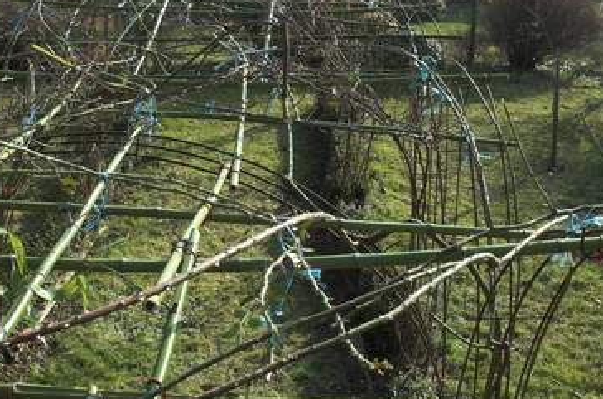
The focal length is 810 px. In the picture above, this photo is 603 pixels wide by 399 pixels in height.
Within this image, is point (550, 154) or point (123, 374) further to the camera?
point (550, 154)

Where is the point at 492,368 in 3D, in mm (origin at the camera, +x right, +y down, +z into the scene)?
(562, 496, 2414)

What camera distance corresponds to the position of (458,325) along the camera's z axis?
454 centimetres

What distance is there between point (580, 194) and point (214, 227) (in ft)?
10.6

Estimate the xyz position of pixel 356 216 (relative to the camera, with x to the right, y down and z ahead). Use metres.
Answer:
(0.37, 0.11, 5.49)

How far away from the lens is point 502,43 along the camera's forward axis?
12231 mm

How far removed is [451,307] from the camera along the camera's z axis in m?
4.73

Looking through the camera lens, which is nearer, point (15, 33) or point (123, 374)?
point (15, 33)

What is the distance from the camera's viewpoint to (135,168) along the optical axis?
6.93m

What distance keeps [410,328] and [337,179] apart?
8.38 feet

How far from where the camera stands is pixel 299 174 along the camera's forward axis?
707cm

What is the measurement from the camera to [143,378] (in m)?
3.90

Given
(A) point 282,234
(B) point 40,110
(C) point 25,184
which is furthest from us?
(C) point 25,184

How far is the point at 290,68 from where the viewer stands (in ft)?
12.6

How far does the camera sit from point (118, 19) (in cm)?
721

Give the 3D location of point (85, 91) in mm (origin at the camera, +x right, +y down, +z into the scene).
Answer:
(-923, -460, 3425)

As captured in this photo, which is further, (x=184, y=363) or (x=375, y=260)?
(x=184, y=363)

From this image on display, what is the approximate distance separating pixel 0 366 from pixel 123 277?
0.82m

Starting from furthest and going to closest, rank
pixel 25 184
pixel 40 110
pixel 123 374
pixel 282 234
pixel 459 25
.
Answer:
pixel 459 25, pixel 25 184, pixel 123 374, pixel 40 110, pixel 282 234

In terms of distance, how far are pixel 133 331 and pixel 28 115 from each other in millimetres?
1778

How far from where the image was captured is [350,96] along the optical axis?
11.3 feet

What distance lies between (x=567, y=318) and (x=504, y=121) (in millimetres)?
5201

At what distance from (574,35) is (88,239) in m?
8.81
